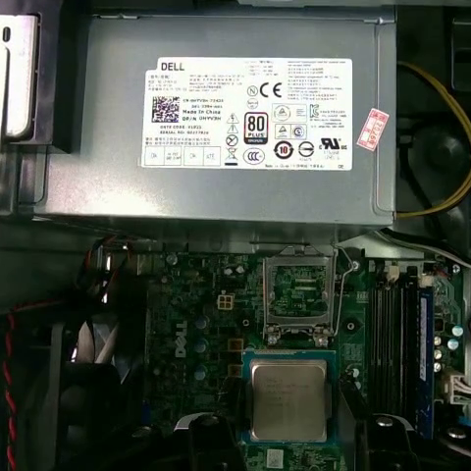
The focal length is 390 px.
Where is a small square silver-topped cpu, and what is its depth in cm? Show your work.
Location: (287, 387)
Edges: (288, 360), (288, 441)
Size in pixels = 441 - 360 = 81 px
Real size ~ 3.2 cm
Distance = focal length * real size / size in pixels = 390 * 3.2 / 81 = 15.4 cm
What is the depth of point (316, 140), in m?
0.143
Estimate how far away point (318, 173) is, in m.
0.142
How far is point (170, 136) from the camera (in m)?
0.144
